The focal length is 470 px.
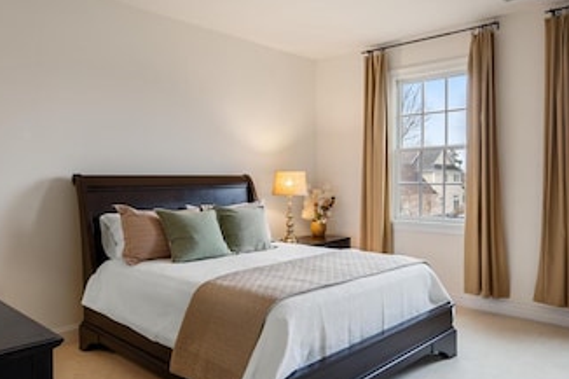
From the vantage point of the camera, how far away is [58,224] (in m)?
3.82

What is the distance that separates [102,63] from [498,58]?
3.41m

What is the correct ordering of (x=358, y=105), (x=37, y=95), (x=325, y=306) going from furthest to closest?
1. (x=358, y=105)
2. (x=37, y=95)
3. (x=325, y=306)

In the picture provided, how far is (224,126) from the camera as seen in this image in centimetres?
481

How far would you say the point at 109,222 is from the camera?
3.66m

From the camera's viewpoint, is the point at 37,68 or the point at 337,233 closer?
the point at 37,68

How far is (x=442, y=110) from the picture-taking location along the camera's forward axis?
4.64 m

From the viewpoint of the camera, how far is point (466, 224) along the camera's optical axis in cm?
426

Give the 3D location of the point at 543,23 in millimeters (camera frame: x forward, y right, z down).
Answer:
(3754, 2228, -1423)

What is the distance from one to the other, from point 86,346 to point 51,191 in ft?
3.80

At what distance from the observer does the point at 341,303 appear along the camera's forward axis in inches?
98.8

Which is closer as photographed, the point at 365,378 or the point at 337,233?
the point at 365,378

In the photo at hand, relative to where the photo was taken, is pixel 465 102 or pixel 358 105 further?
pixel 358 105

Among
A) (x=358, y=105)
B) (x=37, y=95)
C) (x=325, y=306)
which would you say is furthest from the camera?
(x=358, y=105)

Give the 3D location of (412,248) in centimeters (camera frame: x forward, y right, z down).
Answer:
(483, 135, 61)

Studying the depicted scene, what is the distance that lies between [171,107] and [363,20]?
6.34 ft

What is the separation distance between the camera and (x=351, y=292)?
2.60 m

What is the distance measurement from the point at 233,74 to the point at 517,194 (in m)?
2.97

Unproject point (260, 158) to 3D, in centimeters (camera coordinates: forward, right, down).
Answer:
(513, -22, -35)

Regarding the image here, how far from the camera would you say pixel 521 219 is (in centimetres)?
397

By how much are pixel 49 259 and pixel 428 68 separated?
375 cm

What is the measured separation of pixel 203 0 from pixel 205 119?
1.14m

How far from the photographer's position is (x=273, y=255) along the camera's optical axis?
3.61 metres
